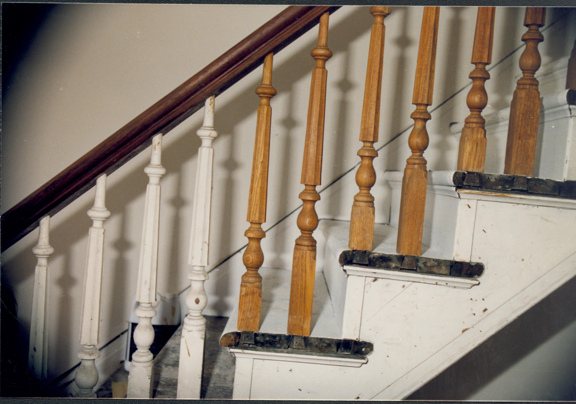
Straight-line distance, the turned wooden baluster at <310, 192> to the dark metal nosing at <296, 343>: 35.0 centimeters.
The camera depth at the turned wooden baluster at <310, 192> is 113.1 centimeters.
Going straight from the spot at pixel <474, 304> to the white painted baluster at <199, 264> covers 64.9 centimeters.
The camera is separated from the white painted baluster at <199, 264> by 117.6 centimeters.
In this image, the depth of the dark metal nosing at <296, 343> is roughly 114.9 centimeters.
In camera coordinates, the spot at pixel <388, 214> has a depth of 175.4 centimeters.
